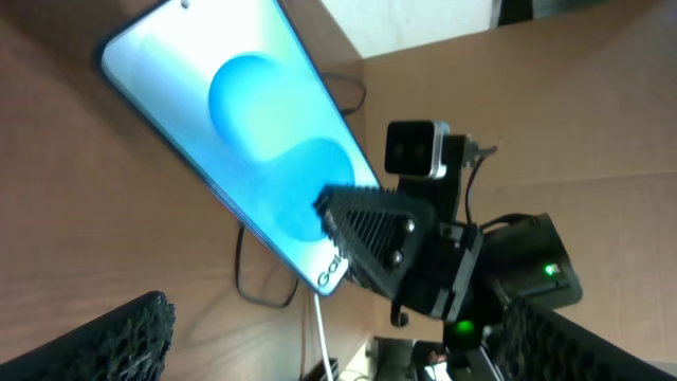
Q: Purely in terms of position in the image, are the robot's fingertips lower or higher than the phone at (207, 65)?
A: lower
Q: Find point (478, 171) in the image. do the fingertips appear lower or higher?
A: lower
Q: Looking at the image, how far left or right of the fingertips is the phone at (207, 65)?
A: 49 mm to the left
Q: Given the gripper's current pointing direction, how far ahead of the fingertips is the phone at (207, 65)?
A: 64 mm
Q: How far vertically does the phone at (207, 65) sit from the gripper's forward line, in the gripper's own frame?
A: 58 mm up
